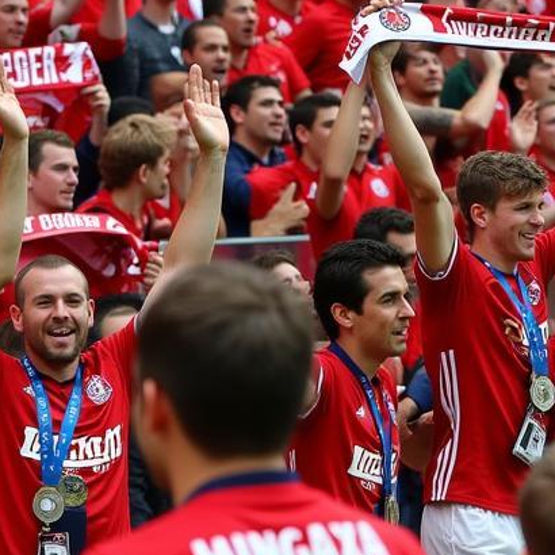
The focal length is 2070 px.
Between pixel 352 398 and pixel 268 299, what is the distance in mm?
3122

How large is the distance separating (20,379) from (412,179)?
1.25m

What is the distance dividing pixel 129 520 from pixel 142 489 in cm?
142

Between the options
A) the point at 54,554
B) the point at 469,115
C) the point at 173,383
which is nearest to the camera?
the point at 173,383

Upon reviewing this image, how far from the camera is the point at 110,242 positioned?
7944 mm

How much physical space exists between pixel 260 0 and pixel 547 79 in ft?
6.01

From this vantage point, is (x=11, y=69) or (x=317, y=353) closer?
(x=317, y=353)

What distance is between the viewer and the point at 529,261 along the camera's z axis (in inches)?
253

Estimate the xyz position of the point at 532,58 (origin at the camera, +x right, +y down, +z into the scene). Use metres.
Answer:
(1.31, -1.12, 10.63)

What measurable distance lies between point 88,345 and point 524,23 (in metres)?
1.75

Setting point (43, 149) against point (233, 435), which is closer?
point (233, 435)

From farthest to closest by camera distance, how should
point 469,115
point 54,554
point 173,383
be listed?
1. point 469,115
2. point 54,554
3. point 173,383

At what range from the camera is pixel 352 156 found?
710cm

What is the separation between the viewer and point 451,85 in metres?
10.5

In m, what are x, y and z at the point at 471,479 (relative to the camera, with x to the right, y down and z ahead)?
(0.59, 0.61, 6.31)

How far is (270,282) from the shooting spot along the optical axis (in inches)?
122

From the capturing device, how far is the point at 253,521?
3.01 m

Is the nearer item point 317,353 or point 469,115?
point 317,353

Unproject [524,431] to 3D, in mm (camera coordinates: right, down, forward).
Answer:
(738, 458, 6227)

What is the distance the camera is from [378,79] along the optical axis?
6.12 m

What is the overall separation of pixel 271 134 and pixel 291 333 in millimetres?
6328

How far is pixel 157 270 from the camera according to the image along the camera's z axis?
317 inches

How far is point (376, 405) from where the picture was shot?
621 centimetres
